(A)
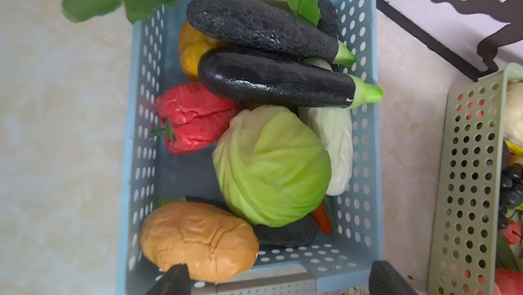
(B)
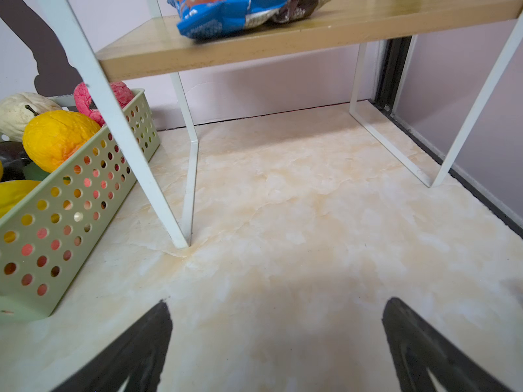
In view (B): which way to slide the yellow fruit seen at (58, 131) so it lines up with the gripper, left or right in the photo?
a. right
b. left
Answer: a
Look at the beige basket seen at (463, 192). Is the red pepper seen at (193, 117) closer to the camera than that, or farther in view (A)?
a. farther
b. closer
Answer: b
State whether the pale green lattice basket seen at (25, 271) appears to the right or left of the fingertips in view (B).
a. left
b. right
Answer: a
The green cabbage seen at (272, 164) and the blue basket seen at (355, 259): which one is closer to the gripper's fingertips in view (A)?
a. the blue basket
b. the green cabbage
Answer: b
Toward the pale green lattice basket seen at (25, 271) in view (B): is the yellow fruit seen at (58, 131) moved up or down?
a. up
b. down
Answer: b
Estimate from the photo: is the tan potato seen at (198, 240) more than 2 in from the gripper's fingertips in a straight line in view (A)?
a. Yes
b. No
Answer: a
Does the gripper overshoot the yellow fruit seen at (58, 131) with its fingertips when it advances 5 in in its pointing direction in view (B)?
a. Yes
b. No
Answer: b
